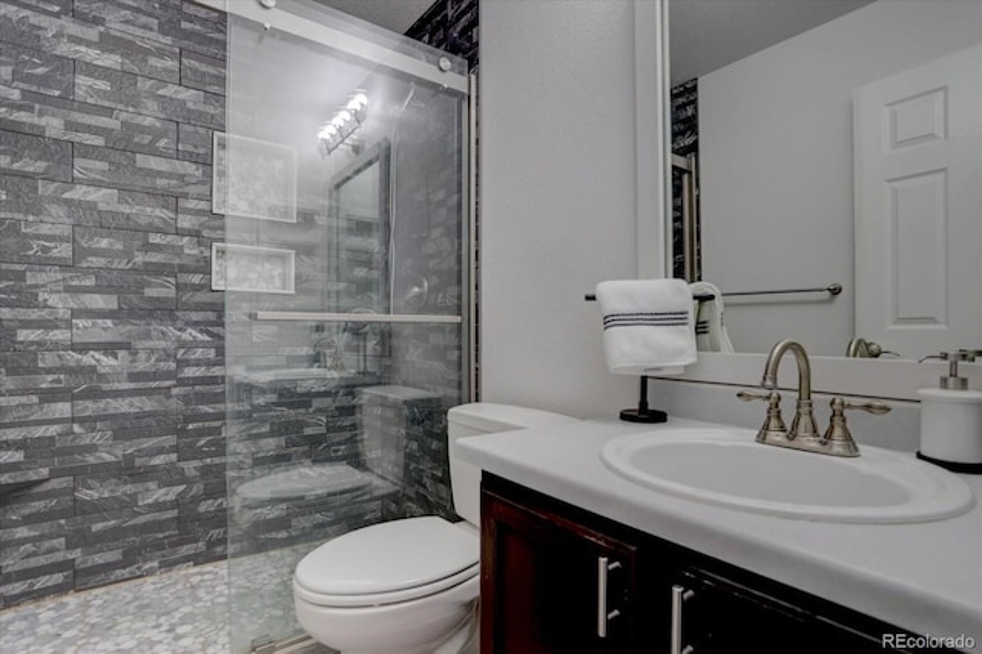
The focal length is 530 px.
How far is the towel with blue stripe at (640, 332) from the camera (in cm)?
113.2
